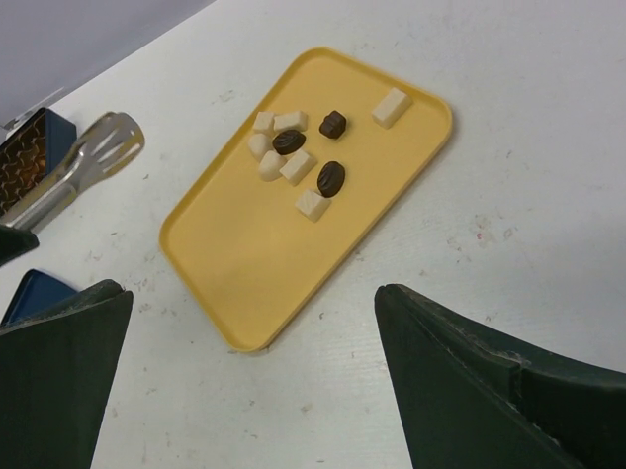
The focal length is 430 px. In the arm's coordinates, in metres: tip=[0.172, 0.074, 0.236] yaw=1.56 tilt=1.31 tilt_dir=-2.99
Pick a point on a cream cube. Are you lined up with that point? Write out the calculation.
Cream cube: pixel (397, 101)
Where the gripper would land if it went straight down: (415, 357)
Offset right in the picture ≈ 0.018 m (measured in the arm's xy plane; from this camera angle, the point appears left of the landing spot)
Offset up in the picture ≈ 0.233 m
Picture right, in the arm's axes = (cos(yaw), sin(yaw)) = (cos(1.56), sin(1.56)) = (0.011, 1.000)
Picture up, in the arm's axes = (-sin(yaw), cos(yaw)) = (-1.000, 0.011)
Move = offset right × picture right + offset up × picture up = 0.018 × (0.011, 1.000) + 0.233 × (-1.000, 0.011) = (-0.233, 0.021) m
Goal = tip + move = (0.172, 0.074) + (-0.233, 0.021) = (-0.061, 0.095) m
Length of the move = √((-0.233)² + 0.021²) = 0.234 m
Lined up (within 0.02 m)? 0.234 ≥ 0.02, so no
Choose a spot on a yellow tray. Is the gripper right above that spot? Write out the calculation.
Yellow tray: pixel (254, 257)
Where the gripper would land if it went straight down: (415, 357)
Offset right in the picture ≈ -0.151 m
Offset up in the picture ≈ 0.112 m
Picture right, in the arm's axes = (cos(yaw), sin(yaw)) = (cos(1.56), sin(1.56)) = (0.011, 1.000)
Picture up, in the arm's axes = (-sin(yaw), cos(yaw)) = (-1.000, 0.011)
Move = offset right × picture right + offset up × picture up = -0.151 × (0.011, 1.000) + 0.112 × (-1.000, 0.011) = (-0.114, -0.150) m
Goal = tip + move = (0.172, 0.074) + (-0.114, -0.150) = (0.058, -0.076) m
Length of the move = √((-0.114)² + (-0.150)²) = 0.188 m
Lined up (within 0.02 m)? 0.188 ≥ 0.02, so no
